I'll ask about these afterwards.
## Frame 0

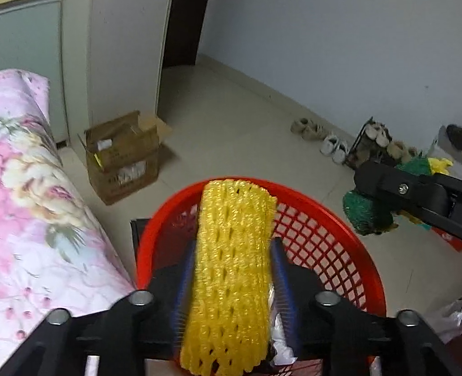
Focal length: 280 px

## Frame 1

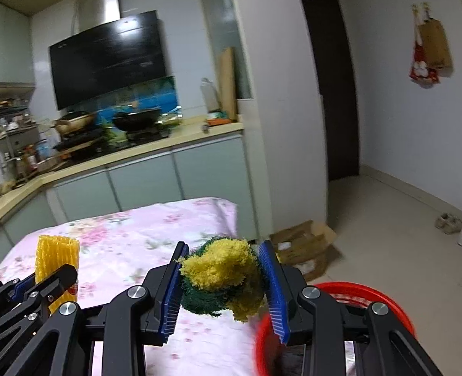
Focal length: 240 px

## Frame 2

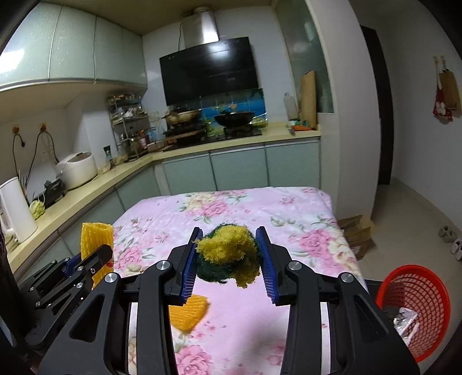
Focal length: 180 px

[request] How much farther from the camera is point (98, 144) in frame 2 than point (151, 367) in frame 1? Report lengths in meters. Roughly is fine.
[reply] 0.9m
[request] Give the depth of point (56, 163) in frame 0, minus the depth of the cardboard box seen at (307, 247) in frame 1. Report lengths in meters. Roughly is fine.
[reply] -0.8m
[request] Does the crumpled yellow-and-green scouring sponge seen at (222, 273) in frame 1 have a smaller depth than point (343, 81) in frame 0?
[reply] Yes
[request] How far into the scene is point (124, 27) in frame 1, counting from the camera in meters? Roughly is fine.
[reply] 1.2m
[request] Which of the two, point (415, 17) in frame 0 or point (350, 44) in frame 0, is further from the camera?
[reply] Point (350, 44) in frame 0
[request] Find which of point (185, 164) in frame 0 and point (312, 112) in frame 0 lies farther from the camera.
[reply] Point (312, 112) in frame 0
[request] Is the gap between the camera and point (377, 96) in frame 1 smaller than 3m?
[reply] Yes
